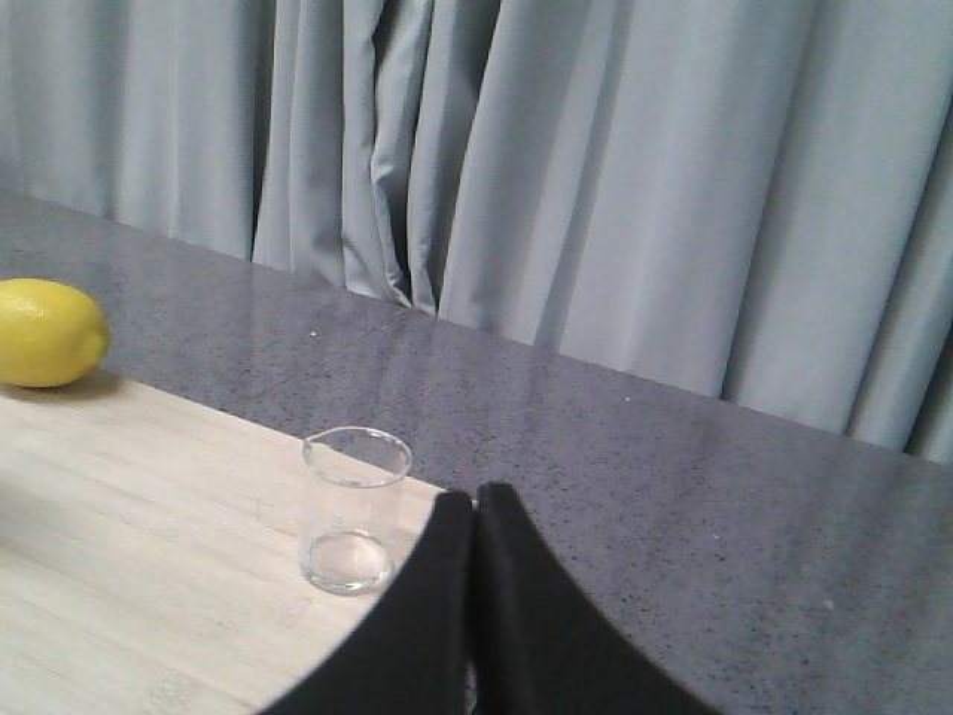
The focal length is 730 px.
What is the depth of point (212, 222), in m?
0.830
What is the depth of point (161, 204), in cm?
85.6
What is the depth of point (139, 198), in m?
0.867
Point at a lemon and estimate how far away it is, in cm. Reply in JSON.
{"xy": [54, 328], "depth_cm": 42.3}
